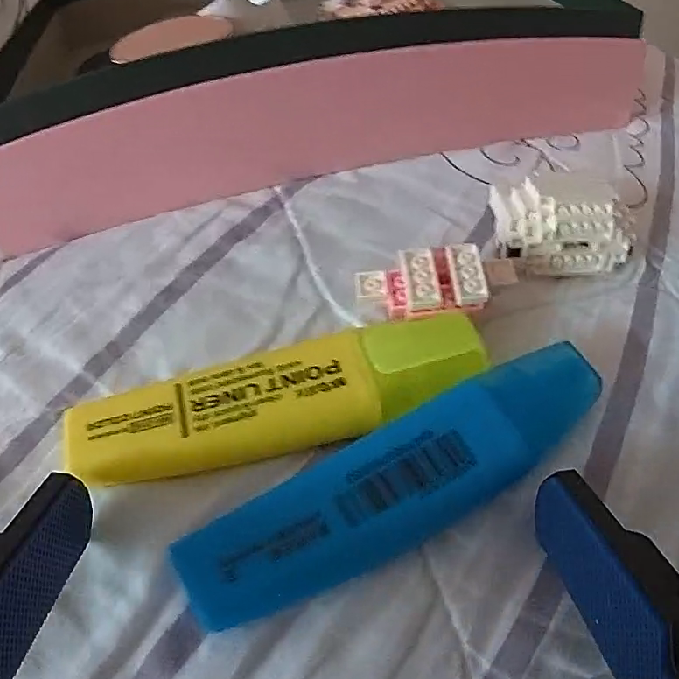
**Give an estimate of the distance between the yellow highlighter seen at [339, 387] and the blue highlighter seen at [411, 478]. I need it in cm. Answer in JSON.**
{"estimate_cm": 2.7}

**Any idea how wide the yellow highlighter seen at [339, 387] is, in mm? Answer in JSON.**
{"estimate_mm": 24}

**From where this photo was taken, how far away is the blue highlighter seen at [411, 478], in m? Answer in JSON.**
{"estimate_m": 0.101}

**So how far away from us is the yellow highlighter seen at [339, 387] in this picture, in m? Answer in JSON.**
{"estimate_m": 0.118}

